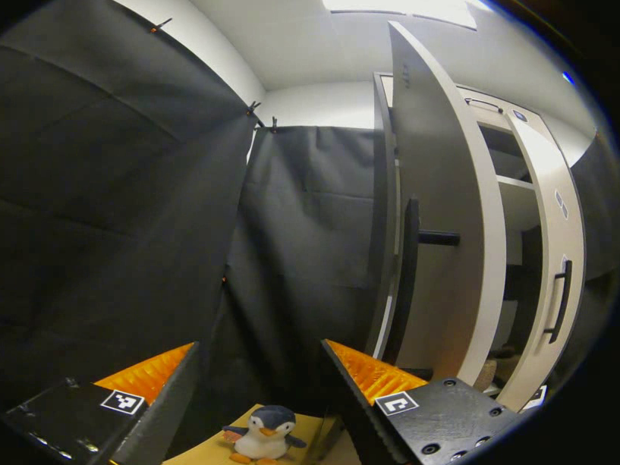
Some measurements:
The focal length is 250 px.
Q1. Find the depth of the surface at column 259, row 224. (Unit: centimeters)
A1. Looks like 94.9 centimeters.

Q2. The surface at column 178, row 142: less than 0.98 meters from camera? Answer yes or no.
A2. yes

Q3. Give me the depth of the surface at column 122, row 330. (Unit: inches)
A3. About 17.0 inches from the camera.

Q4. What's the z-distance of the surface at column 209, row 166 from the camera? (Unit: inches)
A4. 31.0 inches.

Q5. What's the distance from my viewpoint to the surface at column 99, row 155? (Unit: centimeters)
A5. It's 37.3 centimeters away.

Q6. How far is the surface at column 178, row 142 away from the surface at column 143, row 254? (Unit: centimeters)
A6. Around 40.6 centimeters.

